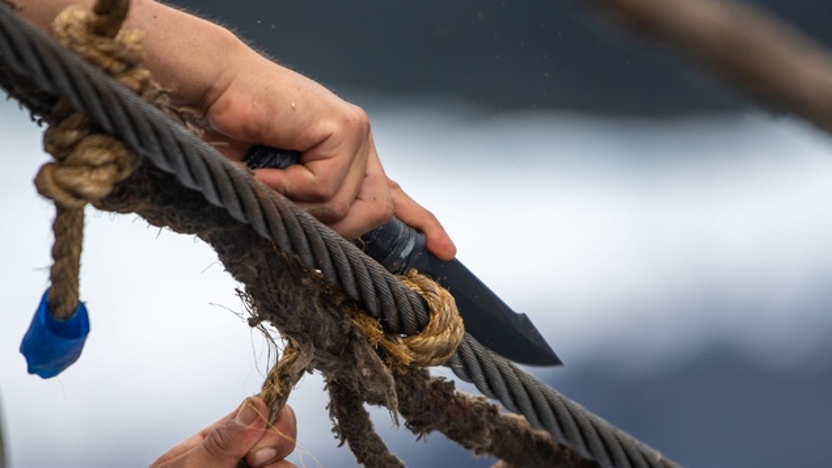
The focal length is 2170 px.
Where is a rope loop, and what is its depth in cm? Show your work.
Location: (429, 336)
Edge pixels: (374, 344), (460, 315)
Size in the image = sqrt((460 - 374)**2 + (344 - 315)**2) = 91 px
True size ~ 4.9 cm
Depth = focal length * true size / size in the image = 2170 * 4.9 / 91 = 116.8 cm
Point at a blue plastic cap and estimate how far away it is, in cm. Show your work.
Location: (53, 341)
Edge pixels: (29, 371), (81, 303)
Size in the image = sqrt((81 - 29)**2 + (371 - 303)**2) = 86 px
True size ~ 4.5 cm
Depth = focal length * true size / size in the image = 2170 * 4.5 / 86 = 113.5 cm
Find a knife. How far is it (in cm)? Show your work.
Location: (443, 273)
Edge pixels: (252, 147), (558, 365)
Size in the image = sqrt((558 - 252)**2 + (365 - 147)**2) = 376 px
True size ~ 21.3 cm
Depth = focal length * true size / size in the image = 2170 * 21.3 / 376 = 122.9 cm
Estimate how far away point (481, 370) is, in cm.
116.5
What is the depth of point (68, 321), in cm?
112.6
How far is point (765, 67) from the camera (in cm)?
70.2
